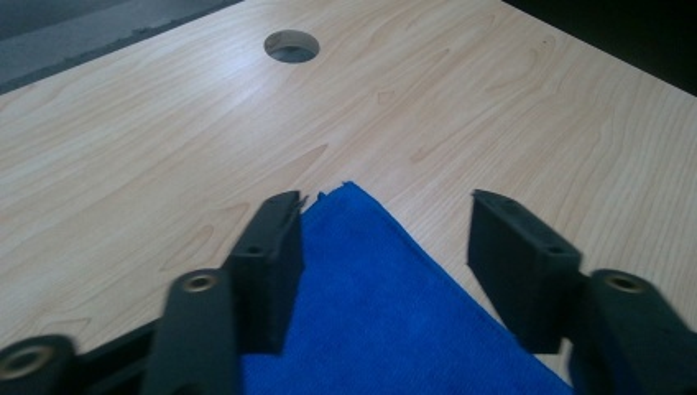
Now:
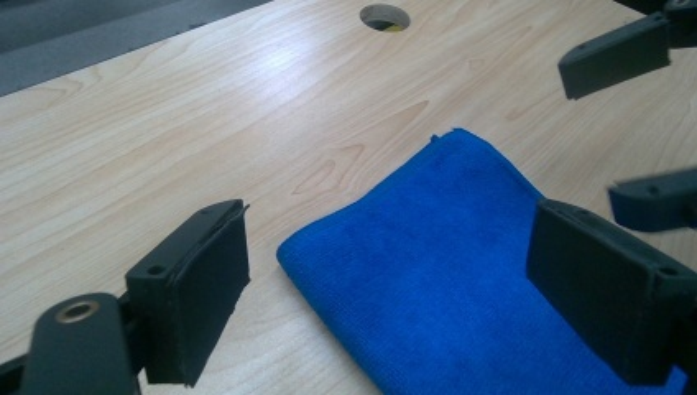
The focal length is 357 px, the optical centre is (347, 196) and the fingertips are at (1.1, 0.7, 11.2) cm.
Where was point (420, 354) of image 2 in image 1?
out of view
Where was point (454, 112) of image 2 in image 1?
[355, 156]
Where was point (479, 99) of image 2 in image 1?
[383, 139]
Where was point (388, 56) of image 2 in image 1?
[290, 93]
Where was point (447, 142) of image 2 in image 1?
[333, 200]
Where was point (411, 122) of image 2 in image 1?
[306, 171]
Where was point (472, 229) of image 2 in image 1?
[355, 302]
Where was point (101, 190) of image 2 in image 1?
out of view
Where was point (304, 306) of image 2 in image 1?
out of view
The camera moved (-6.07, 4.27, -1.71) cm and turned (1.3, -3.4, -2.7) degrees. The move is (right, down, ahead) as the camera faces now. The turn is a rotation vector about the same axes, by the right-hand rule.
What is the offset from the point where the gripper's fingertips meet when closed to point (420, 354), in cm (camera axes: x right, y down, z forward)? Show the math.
Match in image 1: out of view, so can't triangulate
Depth by eye ≈ 17.0 cm
Right of the camera = (x - centre x) × depth / focal length = (420 - 347) × 17.0 / 357 = 3.5 cm
Down from the camera = (y - centre y) × depth / focal length = (354 - 196) × 17.0 / 357 = 7.5 cm
From the fingertips = (right, down, depth) - fingertips = (3.5, 7.5, 17.0) - (1.1, 0.7, 11.2) = (2.4, 6.8, 5.8) cm
If I closed now, would that point be between the fingertips? no
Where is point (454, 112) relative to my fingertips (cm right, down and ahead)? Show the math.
Match in image 1: (355, 156)
Lens distortion: small
Corrected for the turn = (355, 156) rotated by (-1.3, 3.4, 2.7) degrees = (378, 165)
Disparity in x = 378 - 454 = -76 px
Pixels from centre = 378 - 347 = 31 px
Depth = (focal length × move right - pixels from centre × move ahead) / disparity = (357 × (-6.07) - 31 × (-1.71)) / (-76) = (-2166.99 - (-53.01)) / (-76) = -2113.98 / (-76) = 27.8 cm
Right of the camera = (x - centre x) × depth / focal length = (454 - 347) × 27.8 / 357 = 8.3 cm
Down from the camera = (y - centre y) × depth / focal length = (112 - 196) × 27.8 / 357 = -6.5 cm
From the fingertips = (right, down, depth) - fingertips = (8.3, -6.5, 27.8) - (1.1, 0.7, 11.2) = (7.2, -7.2, 16.6) cm
If I closed now, would that point be between the fingertips? no
